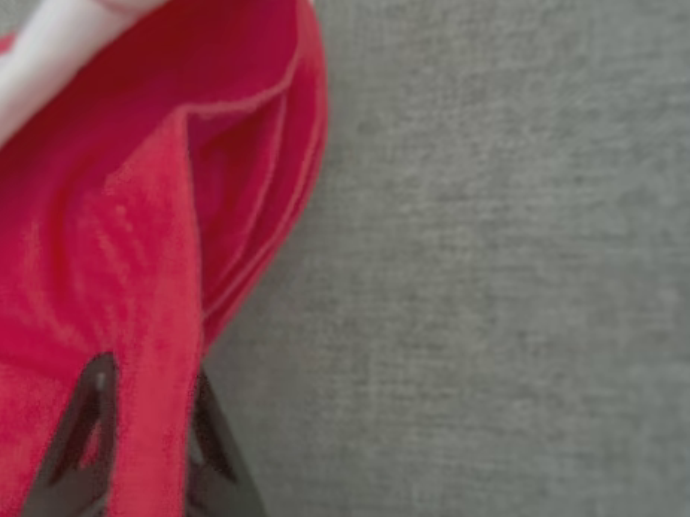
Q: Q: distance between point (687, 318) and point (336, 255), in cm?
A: Approximately 4.3cm.
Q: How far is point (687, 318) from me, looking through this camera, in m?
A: Approximately 0.104m.
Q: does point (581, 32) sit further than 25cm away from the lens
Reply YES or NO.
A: NO.
